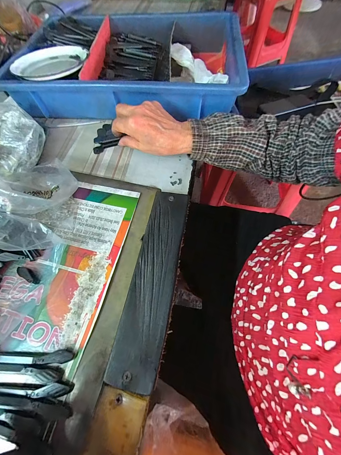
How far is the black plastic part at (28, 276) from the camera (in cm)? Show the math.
Opposite edges: (17, 267), (39, 282)
Physical size ≈ 3.4 cm
Apparent size = sqrt((39 - 17)^2 + (282 - 267)^2) = 27 px
Focal length ≈ 200 px
Depth = focal length * physical size / apparent size = 200 * 3.4 / 27 = 25.2 cm
